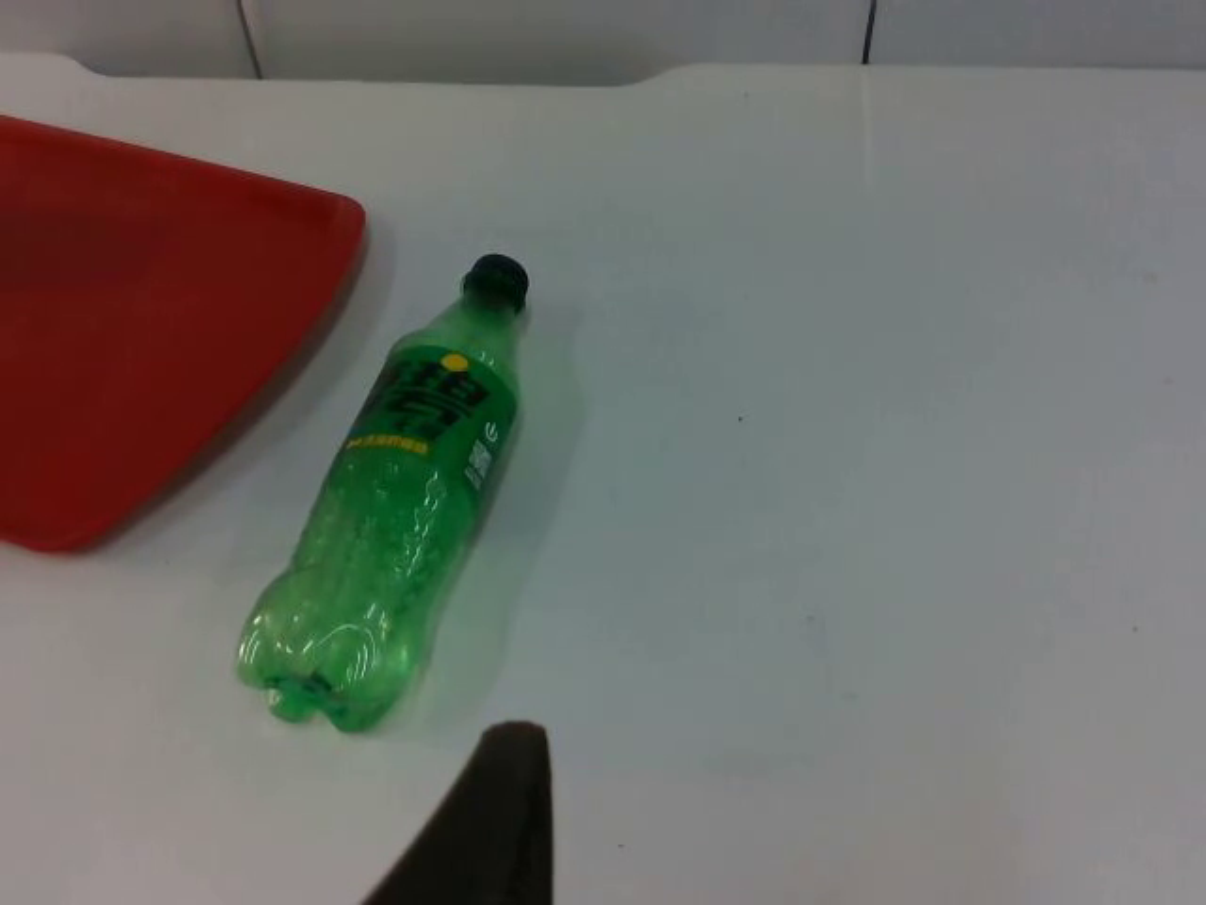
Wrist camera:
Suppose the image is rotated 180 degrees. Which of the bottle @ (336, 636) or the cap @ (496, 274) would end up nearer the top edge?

the bottle

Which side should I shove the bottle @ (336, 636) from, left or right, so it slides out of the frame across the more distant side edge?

left

